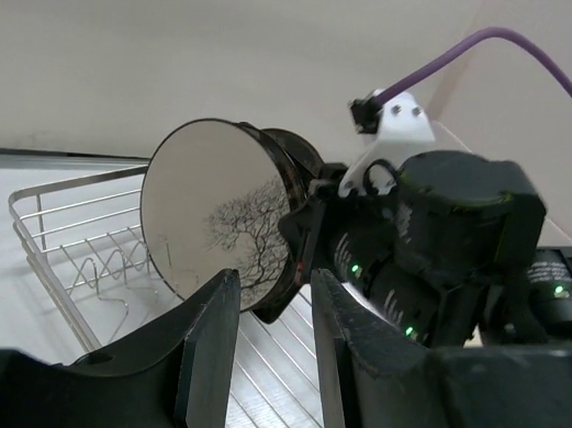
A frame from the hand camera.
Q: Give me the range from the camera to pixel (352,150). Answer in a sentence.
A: It's 98.8 centimetres away.
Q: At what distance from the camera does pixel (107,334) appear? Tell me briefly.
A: 47.8 centimetres.
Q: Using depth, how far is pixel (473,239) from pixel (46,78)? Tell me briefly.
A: Around 62.1 centimetres, point to point.
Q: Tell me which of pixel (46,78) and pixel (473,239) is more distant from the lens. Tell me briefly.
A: Pixel (46,78), I'd say.
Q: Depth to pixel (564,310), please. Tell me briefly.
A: Maybe 22.8 centimetres.
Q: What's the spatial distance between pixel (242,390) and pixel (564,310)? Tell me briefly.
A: Just about 34.9 centimetres.
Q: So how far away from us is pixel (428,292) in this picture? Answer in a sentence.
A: It's about 24.5 centimetres away.
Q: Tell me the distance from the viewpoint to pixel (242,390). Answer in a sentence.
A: The camera is 47.3 centimetres from pixel (242,390).
